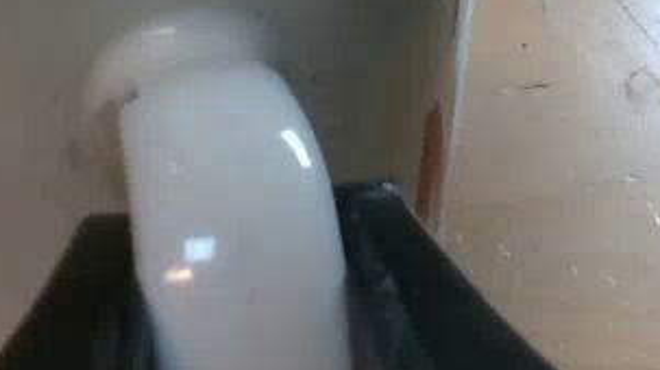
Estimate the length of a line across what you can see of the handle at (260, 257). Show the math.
Physical size ≈ 1.5 cm
Endpoints: (138, 278), (340, 244)
Size in the image = sqrt((340 - 138)^2 + (278 - 244)^2) = 205 px
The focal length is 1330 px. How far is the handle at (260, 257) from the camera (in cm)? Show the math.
Distance from the camera = focal length * physical size / size in the image = 1330 * 1.5 / 205 = 9.7 cm
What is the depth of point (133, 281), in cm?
9.4
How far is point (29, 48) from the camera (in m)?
0.120
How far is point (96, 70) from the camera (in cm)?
12.0
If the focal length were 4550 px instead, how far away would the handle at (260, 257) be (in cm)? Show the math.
Distance from the camera = focal length * physical size / size in the image = 4550 * 1.5 / 205 = 33.3 cm
